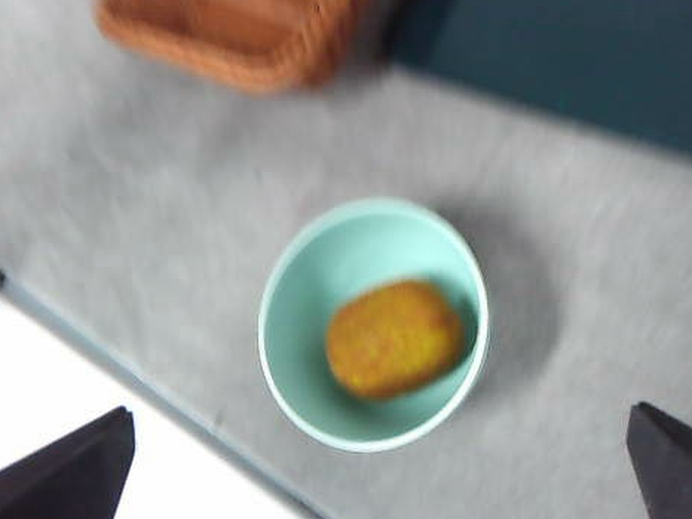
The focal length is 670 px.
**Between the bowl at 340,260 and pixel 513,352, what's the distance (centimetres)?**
It's about 10.3 cm.

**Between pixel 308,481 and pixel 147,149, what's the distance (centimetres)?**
It's about 26.3 cm.

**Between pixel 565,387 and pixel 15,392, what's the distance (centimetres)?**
It's about 37.7 cm.

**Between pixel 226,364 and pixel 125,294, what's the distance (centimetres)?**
It's about 10.0 cm.

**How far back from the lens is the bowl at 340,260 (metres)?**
I'd say 0.361 m.

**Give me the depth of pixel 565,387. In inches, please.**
It's about 12.7 in away.

